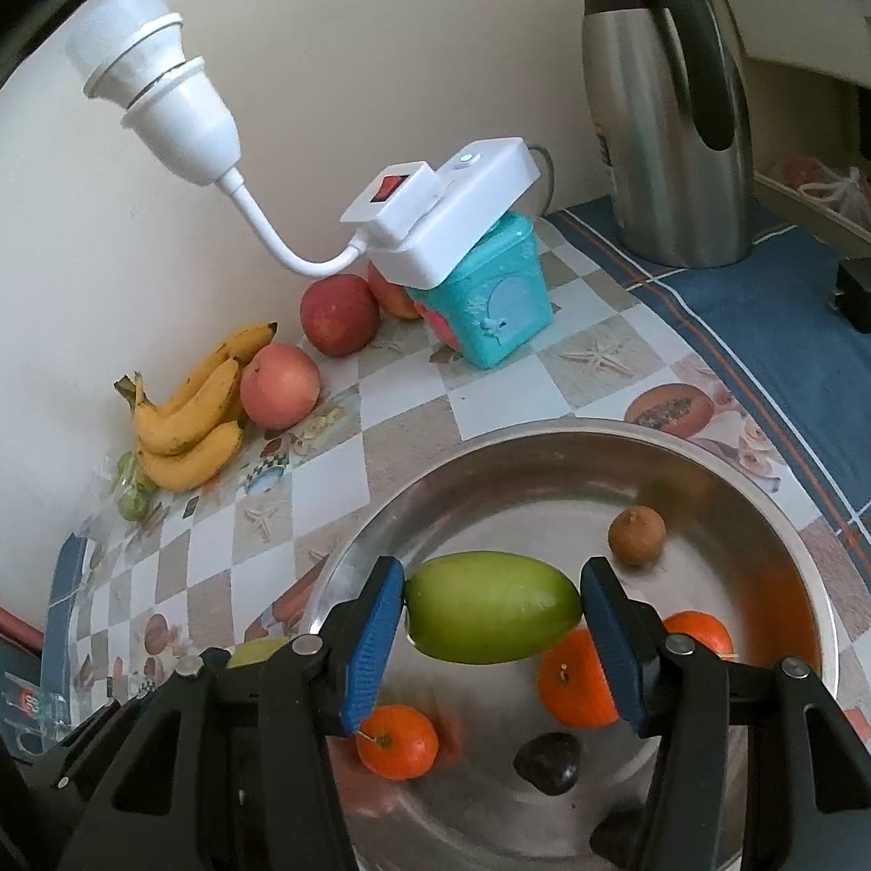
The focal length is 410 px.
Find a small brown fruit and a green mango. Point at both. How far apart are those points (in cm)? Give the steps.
Small brown fruit: at (637, 530), depth: about 16.3 cm
Green mango: at (477, 606), depth: about 11.0 cm
Offset in the image plane: about 6.7 cm
Depth offset = 16.3 - 11.0 = 5.3 cm
Straight-line distance = sqrt(offset in the image plane^2 + depth offset^2) = sqrt(6.7^2 + 5.3^2) = 8.5 cm
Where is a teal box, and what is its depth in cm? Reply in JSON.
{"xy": [492, 303], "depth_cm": 23.7}
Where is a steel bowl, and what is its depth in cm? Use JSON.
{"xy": [541, 491], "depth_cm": 20.3}
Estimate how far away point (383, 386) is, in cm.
30.4
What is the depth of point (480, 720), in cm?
16.0
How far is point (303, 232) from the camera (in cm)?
33.1
